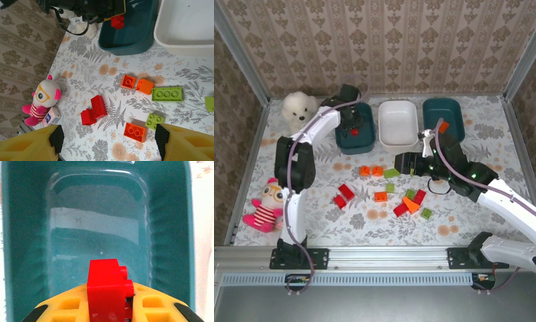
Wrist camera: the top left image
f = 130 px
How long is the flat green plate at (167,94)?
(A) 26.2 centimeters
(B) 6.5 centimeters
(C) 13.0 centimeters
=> (B) 6.5 centimeters
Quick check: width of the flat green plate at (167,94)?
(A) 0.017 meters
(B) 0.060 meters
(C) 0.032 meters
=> (C) 0.032 meters
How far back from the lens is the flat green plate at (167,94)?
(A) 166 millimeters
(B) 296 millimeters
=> (B) 296 millimeters
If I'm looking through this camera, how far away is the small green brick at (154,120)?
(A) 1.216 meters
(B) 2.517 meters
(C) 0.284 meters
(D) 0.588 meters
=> (C) 0.284 meters
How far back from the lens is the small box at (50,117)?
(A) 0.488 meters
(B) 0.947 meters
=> (A) 0.488 meters
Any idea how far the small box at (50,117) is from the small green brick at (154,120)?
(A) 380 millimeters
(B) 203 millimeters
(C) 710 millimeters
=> (A) 380 millimeters
